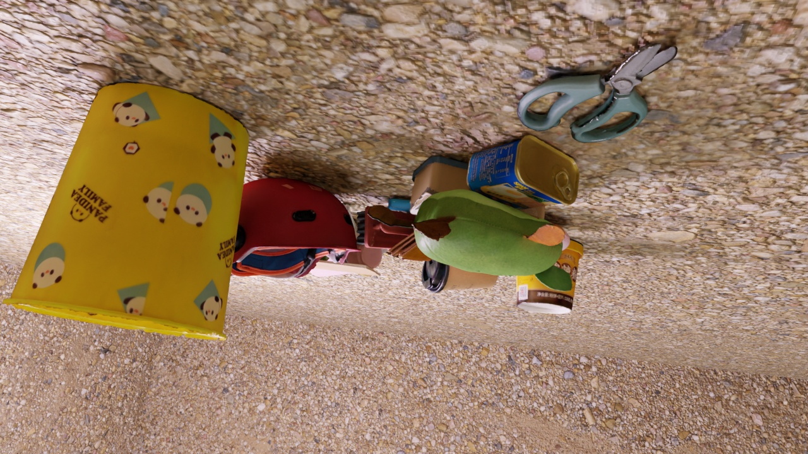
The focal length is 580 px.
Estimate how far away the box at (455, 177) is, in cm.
75.6
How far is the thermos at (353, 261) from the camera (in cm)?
121.2
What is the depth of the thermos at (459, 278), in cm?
112.7
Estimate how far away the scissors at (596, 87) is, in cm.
50.6
